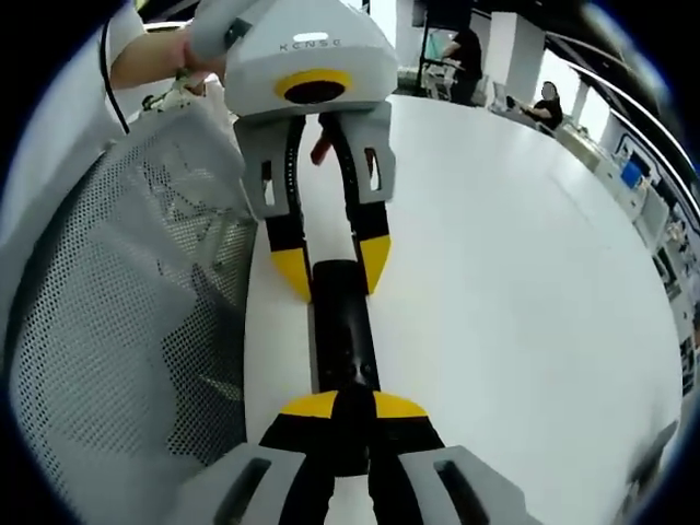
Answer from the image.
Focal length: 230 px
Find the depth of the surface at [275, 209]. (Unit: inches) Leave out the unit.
5.1

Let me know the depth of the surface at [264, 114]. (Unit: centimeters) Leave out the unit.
8.8

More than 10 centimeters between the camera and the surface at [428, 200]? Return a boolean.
True

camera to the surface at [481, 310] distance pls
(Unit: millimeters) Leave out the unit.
172

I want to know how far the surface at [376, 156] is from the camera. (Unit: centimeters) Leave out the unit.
12.3

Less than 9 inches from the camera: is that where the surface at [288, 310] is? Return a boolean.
True

